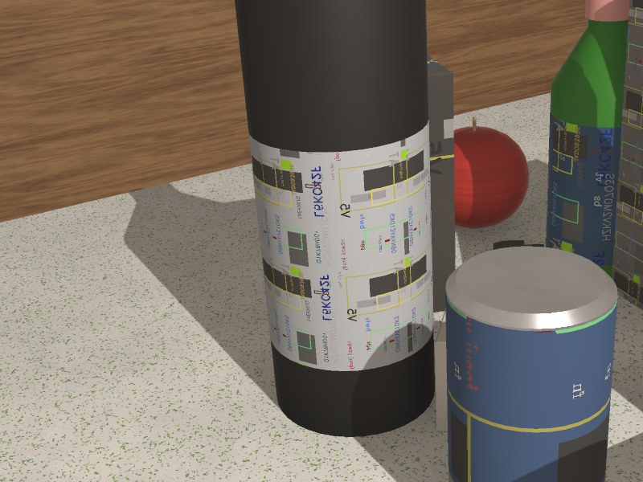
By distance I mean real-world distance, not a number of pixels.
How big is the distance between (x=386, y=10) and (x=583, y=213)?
0.831 ft

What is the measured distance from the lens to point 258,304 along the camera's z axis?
62.4cm

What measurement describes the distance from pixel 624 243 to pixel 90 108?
0.483 metres

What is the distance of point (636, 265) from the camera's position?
57.6cm

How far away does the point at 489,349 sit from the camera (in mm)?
353

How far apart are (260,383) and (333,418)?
2.73 inches

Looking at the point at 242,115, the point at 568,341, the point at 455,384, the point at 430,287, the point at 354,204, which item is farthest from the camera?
the point at 242,115

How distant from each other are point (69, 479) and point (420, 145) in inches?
9.41

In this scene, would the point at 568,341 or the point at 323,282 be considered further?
the point at 323,282

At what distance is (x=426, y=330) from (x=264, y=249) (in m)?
0.093

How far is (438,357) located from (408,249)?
0.186ft

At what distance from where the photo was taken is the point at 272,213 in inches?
17.74

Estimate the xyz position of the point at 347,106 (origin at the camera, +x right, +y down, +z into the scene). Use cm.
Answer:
(1.1, -5.9, 41.3)

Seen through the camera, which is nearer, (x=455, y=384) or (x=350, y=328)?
(x=455, y=384)

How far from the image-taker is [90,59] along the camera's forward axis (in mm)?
823

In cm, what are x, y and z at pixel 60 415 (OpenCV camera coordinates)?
(-14.4, 9.7, 52.2)

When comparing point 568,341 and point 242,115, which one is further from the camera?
point 242,115

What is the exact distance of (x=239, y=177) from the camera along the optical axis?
2.774ft

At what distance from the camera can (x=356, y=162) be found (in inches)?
16.68

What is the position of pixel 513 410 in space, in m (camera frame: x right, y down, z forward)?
(0.073, 0.065, 0.358)

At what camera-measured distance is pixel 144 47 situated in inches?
33.15

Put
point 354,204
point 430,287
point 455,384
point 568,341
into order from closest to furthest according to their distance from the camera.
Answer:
point 568,341 → point 455,384 → point 354,204 → point 430,287

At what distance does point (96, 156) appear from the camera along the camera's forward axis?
855mm
